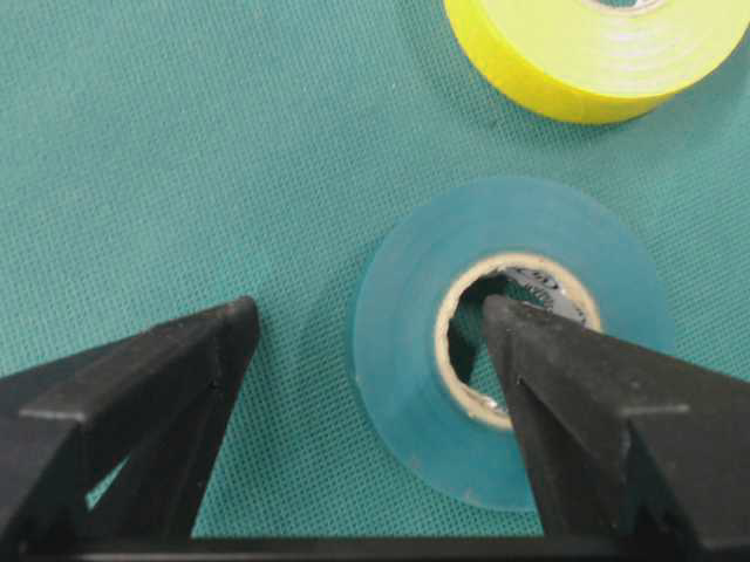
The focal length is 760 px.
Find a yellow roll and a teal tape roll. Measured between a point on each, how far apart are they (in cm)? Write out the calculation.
Yellow roll: pixel (586, 60), depth ≈ 16.8 cm
Teal tape roll: pixel (404, 353), depth ≈ 15.7 cm
Gap across the image ≈ 7.6 cm
Depth gap = 16.8 − 15.7 = 1.1 cm
Distance = √(gap across the image² + depth gap²) = √(7.6² + 1.1²) = 7.7 cm
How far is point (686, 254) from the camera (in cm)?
18.8
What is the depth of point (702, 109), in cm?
19.3
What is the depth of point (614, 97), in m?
0.168
